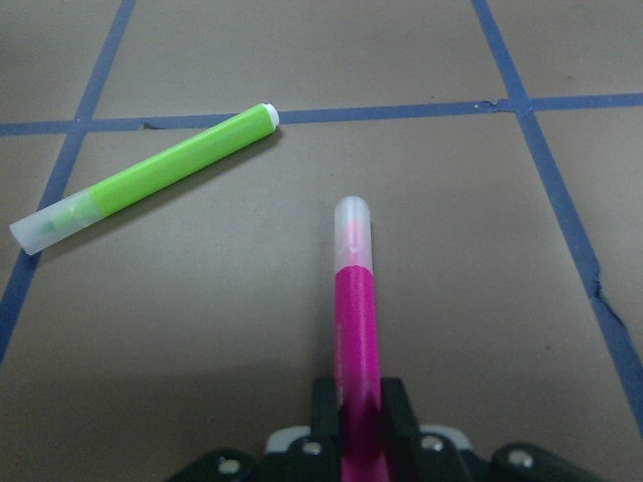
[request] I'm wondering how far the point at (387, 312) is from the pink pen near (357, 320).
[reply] I get 20mm.
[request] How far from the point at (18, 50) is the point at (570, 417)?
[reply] ~370mm
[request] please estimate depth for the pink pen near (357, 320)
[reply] The pink pen near (357, 320) sits about 171mm away.
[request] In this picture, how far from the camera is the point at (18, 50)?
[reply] Close to 305mm.
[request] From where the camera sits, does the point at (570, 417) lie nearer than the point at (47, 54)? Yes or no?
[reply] yes
